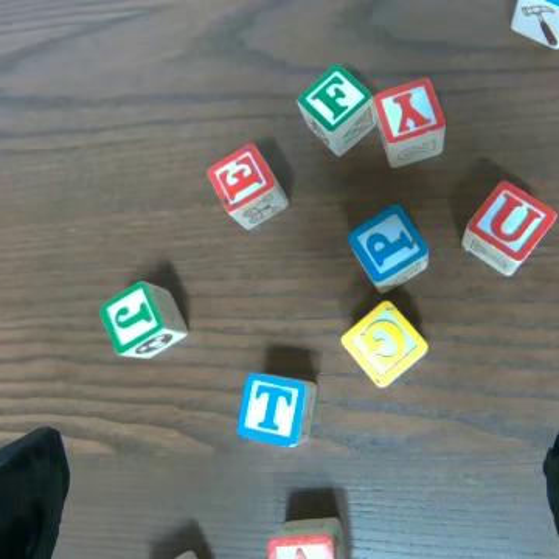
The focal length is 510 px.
If the goal is alignment with the pale block at pixel (544, 25), is the correct sideways move for the gripper right or left? right
gripper stays still: does the blue-edged cube at pixel (388, 246) need to go right to line up with it? Return a boolean. false
Toward which side of the picture must the yellow cube at pixel (385, 343) be pushed to come into line with the gripper? left
For moving the blue-edged cube at pixel (388, 246) to the pale block at pixel (544, 25), state the direction in the image: up or down. up
Compared to the blue-edged cube at pixel (388, 246), is the yellow cube at pixel (385, 343) down or up on screen? down
